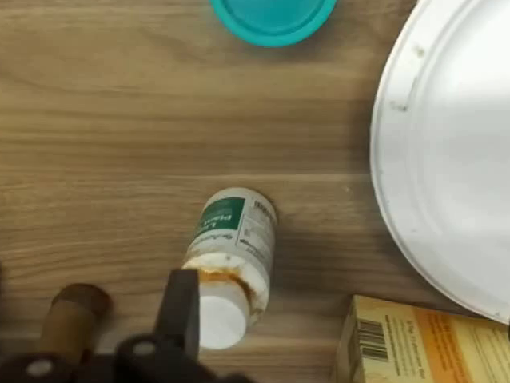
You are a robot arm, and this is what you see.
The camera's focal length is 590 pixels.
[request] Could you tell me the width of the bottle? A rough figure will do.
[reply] For the bottle, the width is 4 centimeters.
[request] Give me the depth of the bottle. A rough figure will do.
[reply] The bottle has a depth from the camera of 24 centimeters.
